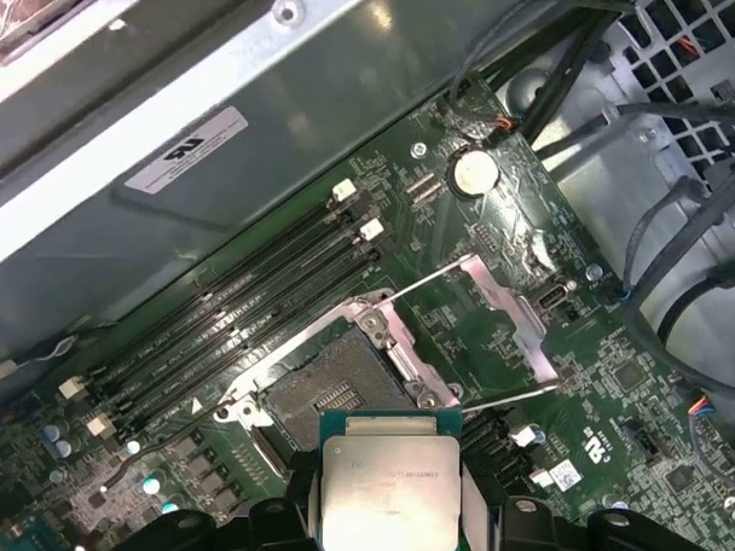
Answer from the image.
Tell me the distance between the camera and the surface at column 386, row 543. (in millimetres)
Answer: 142
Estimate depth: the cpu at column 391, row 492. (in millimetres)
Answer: 142
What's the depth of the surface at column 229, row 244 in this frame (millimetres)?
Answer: 224
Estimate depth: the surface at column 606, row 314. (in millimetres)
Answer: 231
